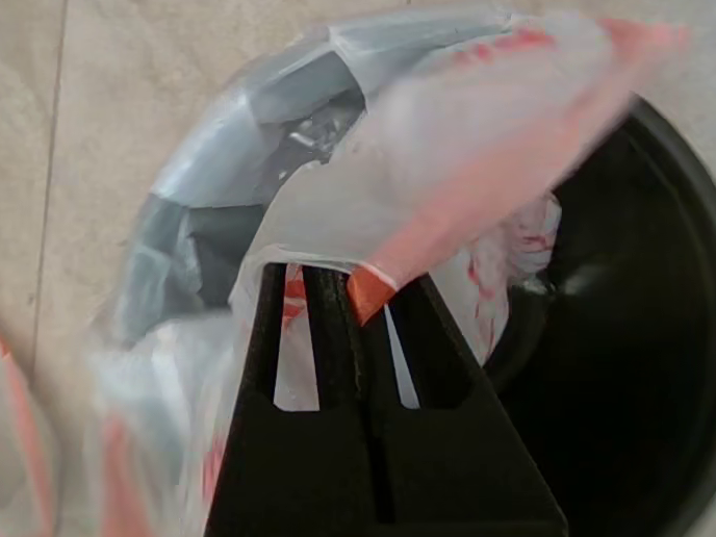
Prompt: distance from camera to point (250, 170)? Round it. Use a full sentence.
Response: Point (250, 170) lies at roughly 11 in from the camera.

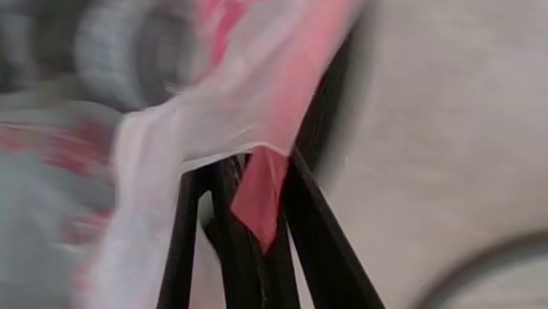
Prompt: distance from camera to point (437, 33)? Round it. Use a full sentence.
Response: Point (437, 33) lies at roughly 17 in from the camera.

